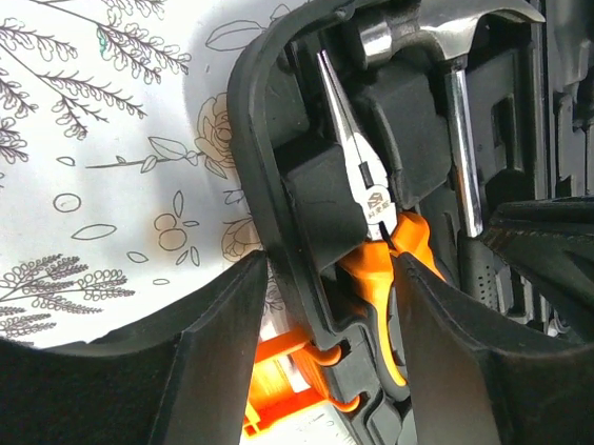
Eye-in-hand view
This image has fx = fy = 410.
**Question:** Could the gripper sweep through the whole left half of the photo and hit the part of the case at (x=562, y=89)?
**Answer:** no

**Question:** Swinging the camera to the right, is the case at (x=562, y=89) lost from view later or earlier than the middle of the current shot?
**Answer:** later

